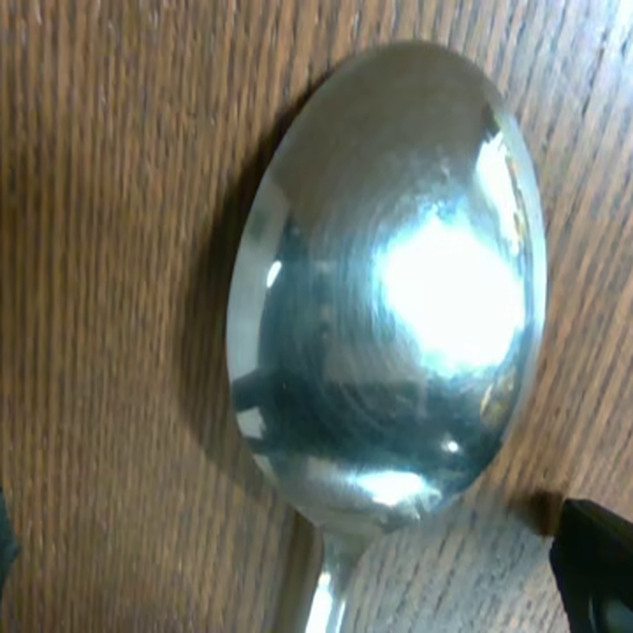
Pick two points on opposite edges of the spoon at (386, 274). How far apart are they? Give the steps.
Actual span ≈ 6.7 cm
Edges: (386, 48), (386, 533)
Apparent span = 533 - 48 = 485 px
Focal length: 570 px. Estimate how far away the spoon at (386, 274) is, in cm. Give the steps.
Depth = focal length * actual span / apparent span = 570 * 6.7 / 485 = 7.9 cm
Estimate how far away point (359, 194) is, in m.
0.070
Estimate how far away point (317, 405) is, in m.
0.077
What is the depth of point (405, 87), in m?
0.070
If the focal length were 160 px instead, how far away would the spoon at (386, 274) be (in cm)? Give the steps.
Depth = focal length * actual span / apparent span = 160 * 6.7 / 485 = 2.2 cm
